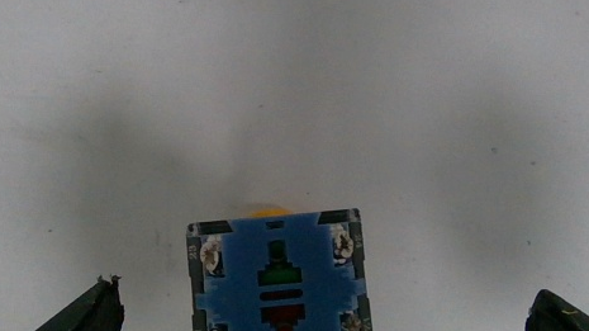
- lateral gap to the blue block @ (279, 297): Left 0.8 cm.
